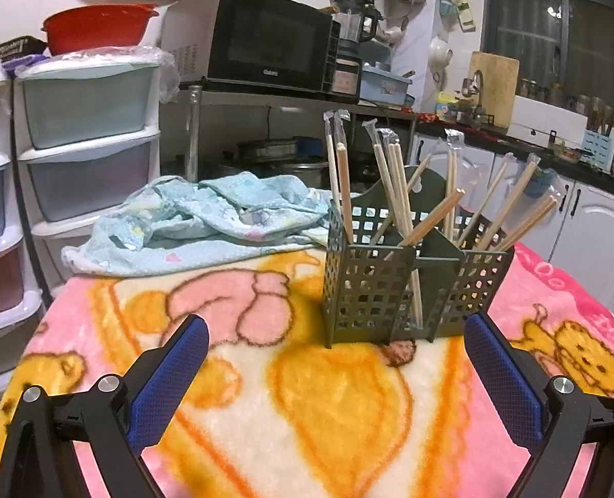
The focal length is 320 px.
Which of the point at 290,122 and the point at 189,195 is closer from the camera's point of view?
the point at 189,195

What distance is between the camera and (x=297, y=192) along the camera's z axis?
503mm

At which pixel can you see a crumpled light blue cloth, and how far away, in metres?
(210,215), 0.440 metres

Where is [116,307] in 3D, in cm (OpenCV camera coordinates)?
(-20.5, 6.4, 28.9)

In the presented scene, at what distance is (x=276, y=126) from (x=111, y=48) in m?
0.88

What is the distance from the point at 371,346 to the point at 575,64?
2.18 meters

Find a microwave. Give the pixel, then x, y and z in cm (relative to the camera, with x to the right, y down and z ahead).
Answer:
(270, 37), at (-10.2, -53.1, 66.5)

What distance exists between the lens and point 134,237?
15.60 inches

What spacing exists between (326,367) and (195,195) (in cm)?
38.3

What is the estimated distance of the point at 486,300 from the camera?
28.3 centimetres

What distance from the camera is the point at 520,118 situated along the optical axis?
4.771 ft

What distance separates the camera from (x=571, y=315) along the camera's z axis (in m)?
0.33

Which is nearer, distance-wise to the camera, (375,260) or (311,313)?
(375,260)

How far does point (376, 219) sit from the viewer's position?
1.007 ft

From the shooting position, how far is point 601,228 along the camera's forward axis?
0.93 meters

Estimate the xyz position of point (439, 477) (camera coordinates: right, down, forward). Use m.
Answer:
(0.087, 0.161, 0.162)

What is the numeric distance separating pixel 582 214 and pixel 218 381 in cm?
149.4

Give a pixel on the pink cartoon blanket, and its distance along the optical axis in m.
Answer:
(332, 420), 0.211 m

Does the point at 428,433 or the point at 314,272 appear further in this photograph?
the point at 314,272

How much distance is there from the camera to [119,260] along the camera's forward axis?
34.9 centimetres

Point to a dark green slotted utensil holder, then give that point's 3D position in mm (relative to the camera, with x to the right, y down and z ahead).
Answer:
(383, 287), at (65, 33, 262)
